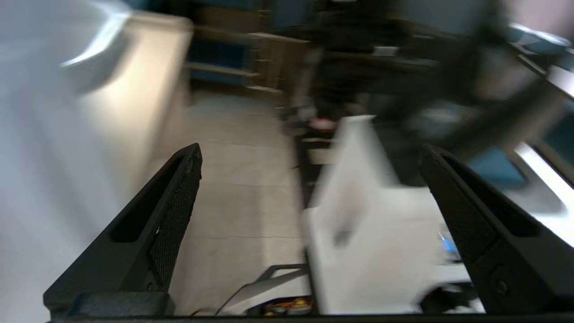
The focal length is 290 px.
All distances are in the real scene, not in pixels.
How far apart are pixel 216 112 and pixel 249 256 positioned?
3.619 feet

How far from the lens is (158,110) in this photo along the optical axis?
578 millimetres

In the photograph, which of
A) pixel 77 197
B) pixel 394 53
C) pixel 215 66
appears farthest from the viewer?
pixel 215 66

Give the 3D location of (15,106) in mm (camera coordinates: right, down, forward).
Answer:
(-379, -80, 403)

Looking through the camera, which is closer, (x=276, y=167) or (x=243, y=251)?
(x=243, y=251)

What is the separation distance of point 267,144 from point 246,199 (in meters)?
0.503

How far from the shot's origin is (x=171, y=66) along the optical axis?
70.5 centimetres

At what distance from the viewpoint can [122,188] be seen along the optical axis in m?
0.434

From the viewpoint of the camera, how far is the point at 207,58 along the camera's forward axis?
80.19 inches

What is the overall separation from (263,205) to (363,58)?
3.884ft

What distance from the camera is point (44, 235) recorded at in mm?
363

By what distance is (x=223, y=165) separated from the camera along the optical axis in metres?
1.751

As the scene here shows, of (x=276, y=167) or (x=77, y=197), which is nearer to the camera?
(x=77, y=197)

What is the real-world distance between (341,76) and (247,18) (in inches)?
59.51

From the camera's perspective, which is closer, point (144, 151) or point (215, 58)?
point (144, 151)

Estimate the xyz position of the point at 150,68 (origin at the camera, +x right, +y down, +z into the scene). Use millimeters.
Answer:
(-322, -226, 681)

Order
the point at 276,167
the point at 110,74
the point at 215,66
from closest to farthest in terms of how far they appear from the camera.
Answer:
the point at 110,74
the point at 276,167
the point at 215,66

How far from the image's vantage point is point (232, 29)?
1904 mm

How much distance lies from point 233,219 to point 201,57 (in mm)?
1182

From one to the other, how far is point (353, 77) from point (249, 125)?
1.549 m

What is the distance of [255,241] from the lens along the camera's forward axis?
57.48 inches

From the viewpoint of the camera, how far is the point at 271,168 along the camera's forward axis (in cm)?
185.0

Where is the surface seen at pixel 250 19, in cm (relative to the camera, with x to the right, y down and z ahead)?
(-23.2, -92.2, 185.0)
